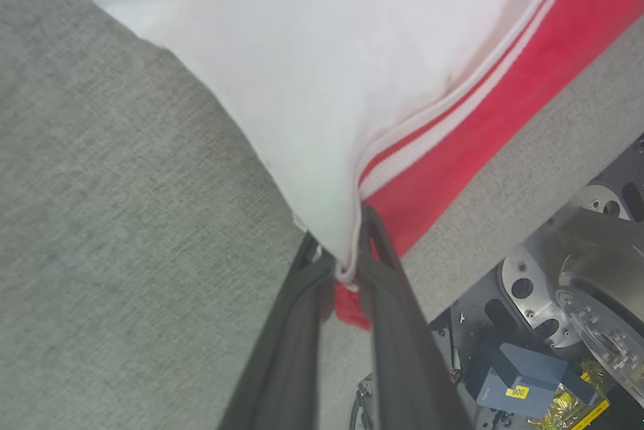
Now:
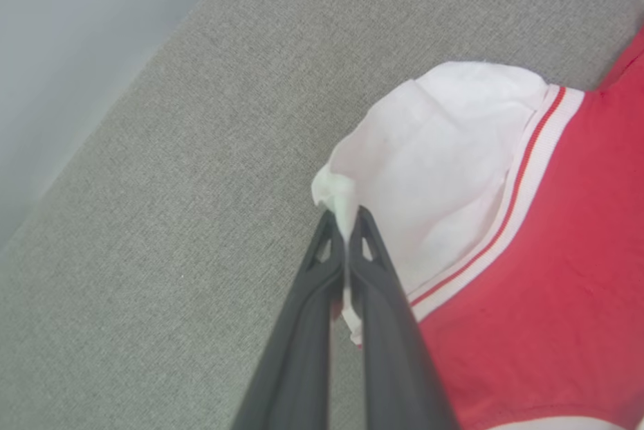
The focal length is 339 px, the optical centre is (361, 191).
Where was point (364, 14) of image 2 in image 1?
out of view
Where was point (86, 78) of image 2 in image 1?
out of view
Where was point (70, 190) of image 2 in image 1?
out of view
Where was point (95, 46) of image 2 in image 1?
out of view
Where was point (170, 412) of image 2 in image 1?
out of view
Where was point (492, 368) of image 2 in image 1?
out of view
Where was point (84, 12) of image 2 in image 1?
out of view
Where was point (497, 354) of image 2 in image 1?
out of view
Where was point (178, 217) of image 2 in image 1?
out of view
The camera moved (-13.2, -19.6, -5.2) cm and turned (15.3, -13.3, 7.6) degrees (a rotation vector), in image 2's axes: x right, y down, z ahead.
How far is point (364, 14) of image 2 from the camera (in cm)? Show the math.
Same point in image 1: out of view, so can't triangulate
Depth ≈ 20.4 cm
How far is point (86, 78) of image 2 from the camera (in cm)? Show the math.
Same point in image 1: out of view, so can't triangulate
Depth ≈ 36.0 cm
